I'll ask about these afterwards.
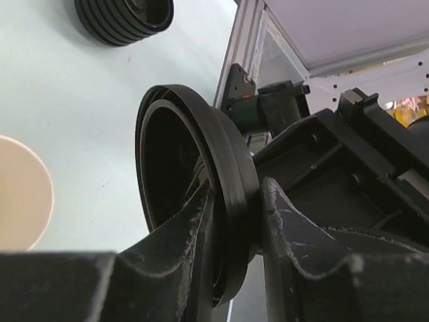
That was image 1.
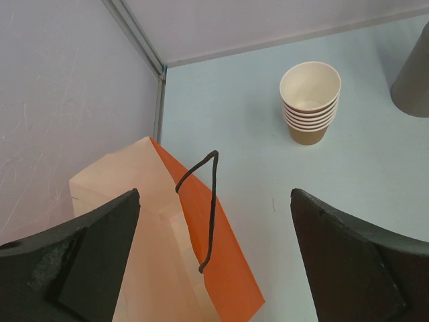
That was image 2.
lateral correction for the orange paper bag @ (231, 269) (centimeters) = right: 2.0
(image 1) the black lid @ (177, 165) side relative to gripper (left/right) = left
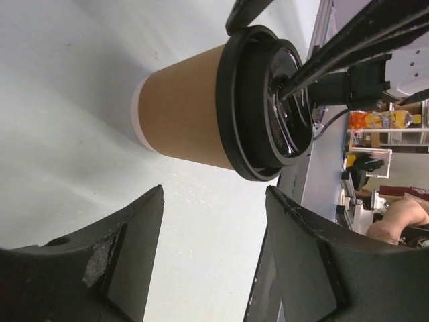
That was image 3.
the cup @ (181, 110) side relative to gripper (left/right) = left
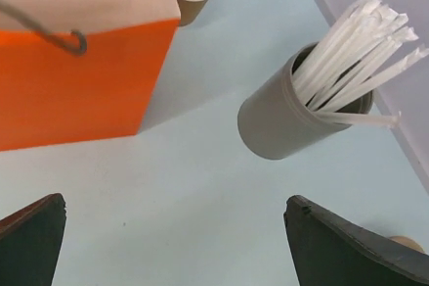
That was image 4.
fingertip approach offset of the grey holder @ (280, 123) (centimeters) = 24.3
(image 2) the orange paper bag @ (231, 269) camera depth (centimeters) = 32.6
